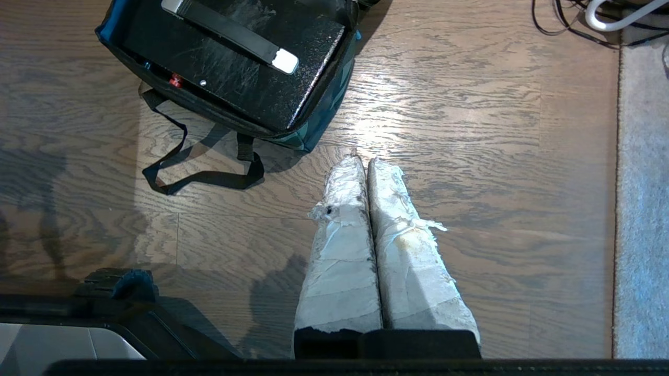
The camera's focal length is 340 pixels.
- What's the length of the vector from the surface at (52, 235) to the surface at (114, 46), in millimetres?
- Approximately 361 mm.
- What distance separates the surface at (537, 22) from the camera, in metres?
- Approximately 0.586 m.
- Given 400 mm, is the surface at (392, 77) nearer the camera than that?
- No.
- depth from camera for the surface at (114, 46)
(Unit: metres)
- Approximately 0.444 m.
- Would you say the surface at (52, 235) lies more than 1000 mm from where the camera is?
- No.
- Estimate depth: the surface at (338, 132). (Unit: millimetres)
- Approximately 584 mm.
